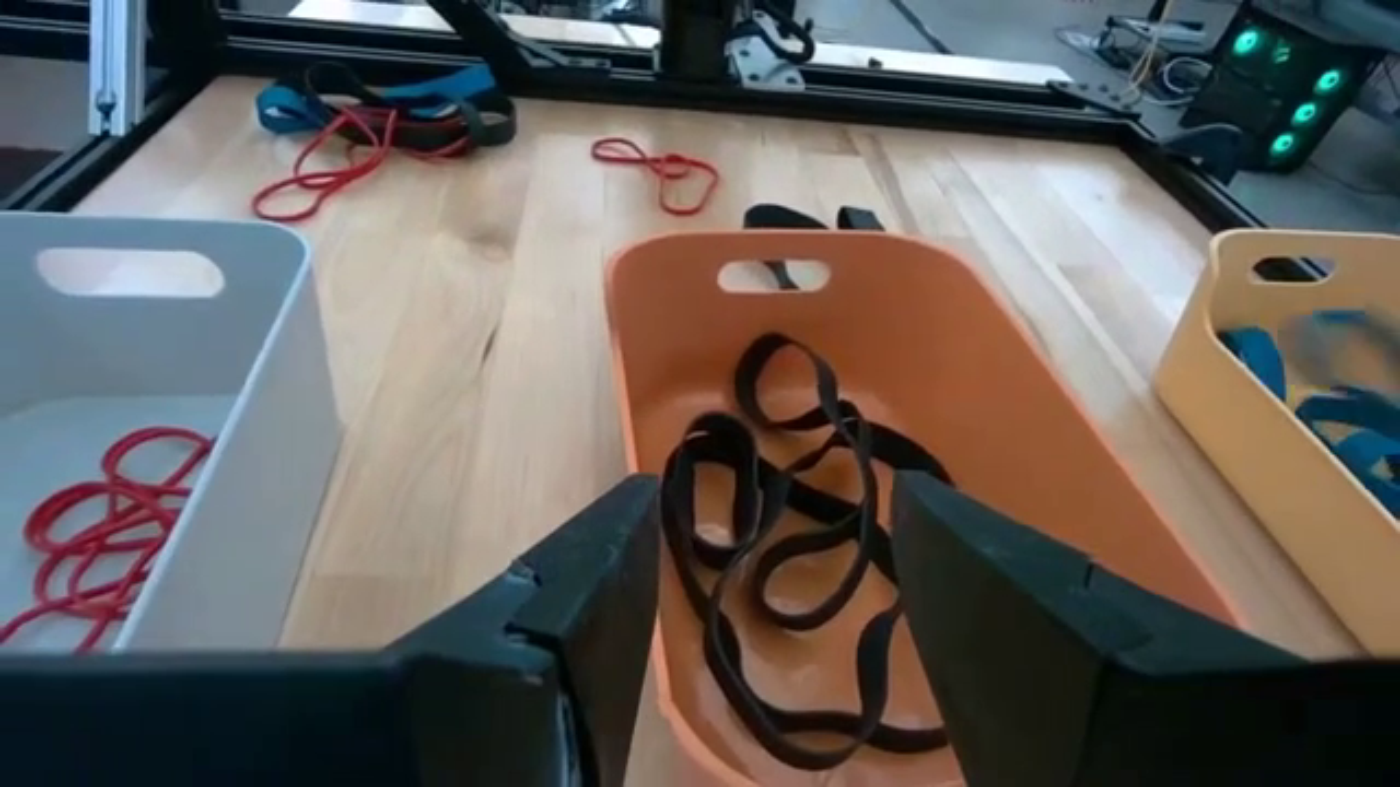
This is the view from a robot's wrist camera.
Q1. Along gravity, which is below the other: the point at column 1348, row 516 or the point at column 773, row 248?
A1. The point at column 1348, row 516

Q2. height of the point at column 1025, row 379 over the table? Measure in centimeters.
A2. 6.9 cm

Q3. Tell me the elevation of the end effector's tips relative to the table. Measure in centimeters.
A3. 13.6 cm

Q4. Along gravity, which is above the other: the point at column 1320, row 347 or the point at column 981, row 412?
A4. The point at column 981, row 412

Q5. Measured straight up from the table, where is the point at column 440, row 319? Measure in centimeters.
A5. 0.0 cm

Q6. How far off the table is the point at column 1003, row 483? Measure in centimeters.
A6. 3.7 cm

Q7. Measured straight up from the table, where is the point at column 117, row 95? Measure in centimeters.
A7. 1.9 cm

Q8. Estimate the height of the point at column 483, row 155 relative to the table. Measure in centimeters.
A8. 0.0 cm

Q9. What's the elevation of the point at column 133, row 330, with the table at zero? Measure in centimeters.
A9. 3.6 cm

